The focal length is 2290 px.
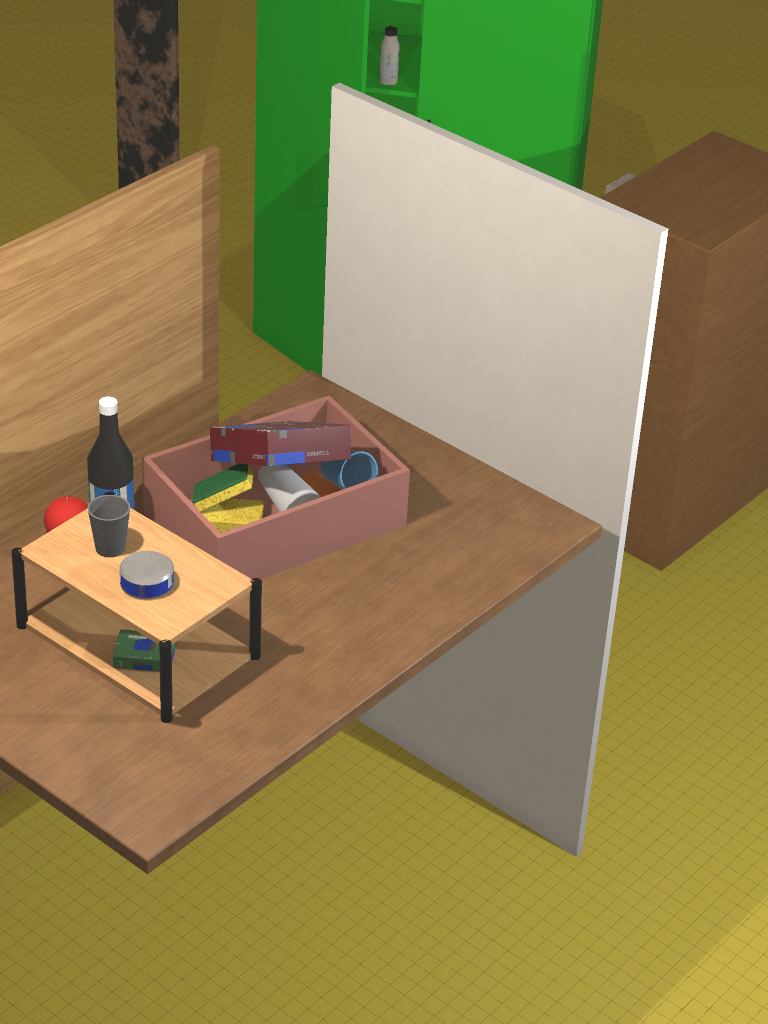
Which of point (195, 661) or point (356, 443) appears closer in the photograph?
point (195, 661)

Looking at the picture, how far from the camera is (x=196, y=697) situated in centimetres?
362.3

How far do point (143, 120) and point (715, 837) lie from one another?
8.627 ft

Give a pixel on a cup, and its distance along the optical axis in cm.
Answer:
(285, 487), 390.8 cm

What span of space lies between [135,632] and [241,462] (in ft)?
1.23

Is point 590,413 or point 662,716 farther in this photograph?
point 662,716

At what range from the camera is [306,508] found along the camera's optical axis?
151.03 inches

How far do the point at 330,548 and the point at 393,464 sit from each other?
0.18 m

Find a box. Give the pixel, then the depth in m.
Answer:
(280, 443), 3.814 m

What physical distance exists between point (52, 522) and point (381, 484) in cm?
56.3

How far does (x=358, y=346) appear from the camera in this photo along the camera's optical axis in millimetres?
4327

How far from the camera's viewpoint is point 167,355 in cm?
443.5

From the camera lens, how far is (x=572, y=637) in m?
4.29

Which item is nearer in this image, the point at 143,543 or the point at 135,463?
the point at 143,543

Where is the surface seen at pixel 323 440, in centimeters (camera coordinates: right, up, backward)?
(-10.2, 12.1, -385.9)

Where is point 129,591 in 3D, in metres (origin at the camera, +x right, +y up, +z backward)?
(-0.397, -0.124, -3.564)

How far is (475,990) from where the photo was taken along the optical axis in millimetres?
4290

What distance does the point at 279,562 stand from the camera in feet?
12.70

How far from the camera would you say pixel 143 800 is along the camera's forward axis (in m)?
3.44
